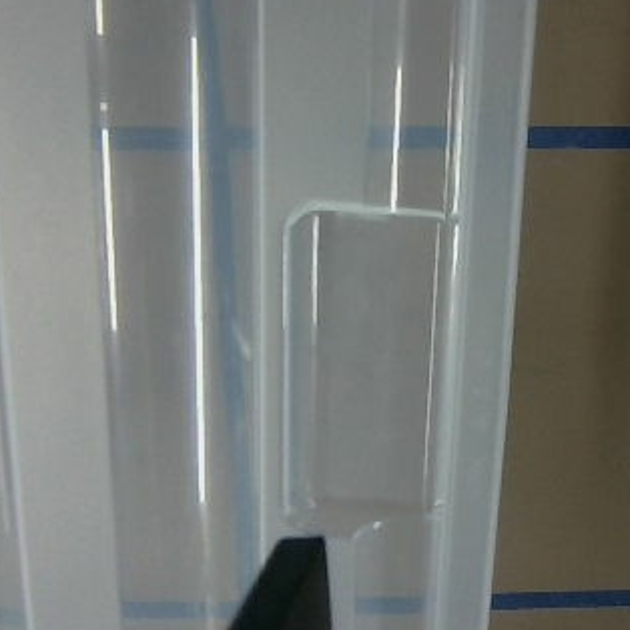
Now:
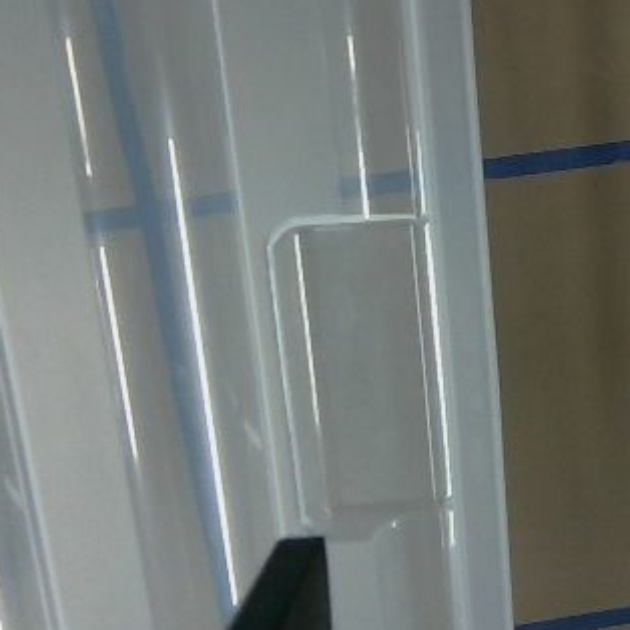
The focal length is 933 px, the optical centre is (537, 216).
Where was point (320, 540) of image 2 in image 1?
on the gripper
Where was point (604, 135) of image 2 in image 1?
out of view
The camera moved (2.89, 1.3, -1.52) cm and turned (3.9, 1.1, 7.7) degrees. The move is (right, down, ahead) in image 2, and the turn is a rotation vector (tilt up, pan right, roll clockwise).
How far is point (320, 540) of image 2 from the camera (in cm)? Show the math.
Match in image 1: it moves with the camera, so can't triangulate
Depth by eye: about 14.2 cm
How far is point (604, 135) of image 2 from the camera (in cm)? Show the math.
Match in image 1: out of view, so can't triangulate
Depth by eye: about 42.8 cm
